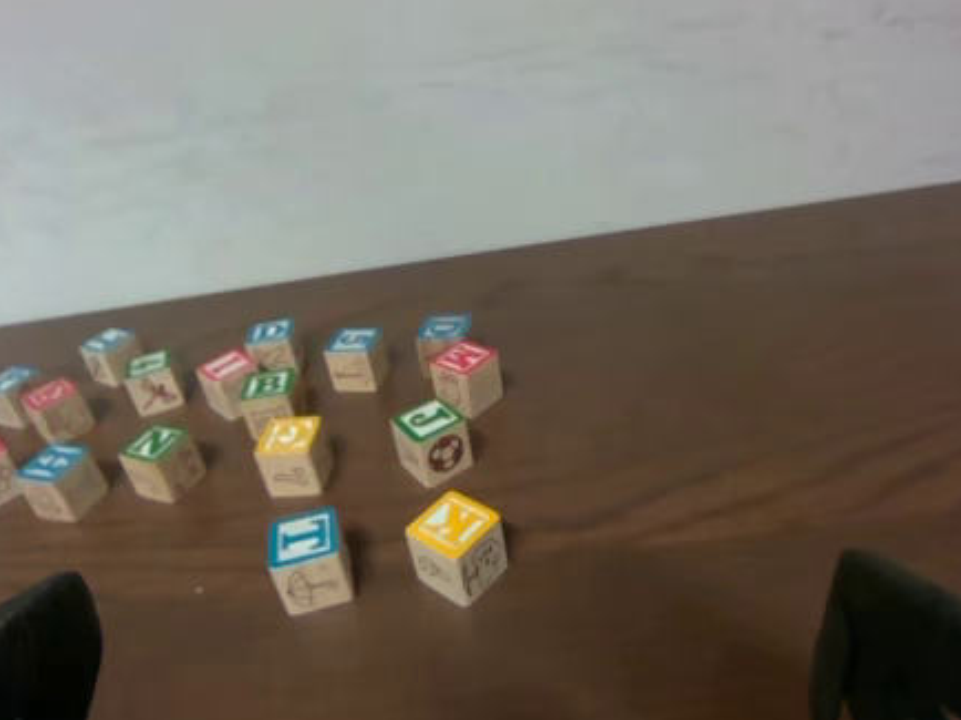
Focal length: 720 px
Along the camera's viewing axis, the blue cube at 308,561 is 0.298 meters out.
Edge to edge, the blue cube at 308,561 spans 0.033 meters.
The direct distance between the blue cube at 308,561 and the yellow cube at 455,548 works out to 0.062 meters.
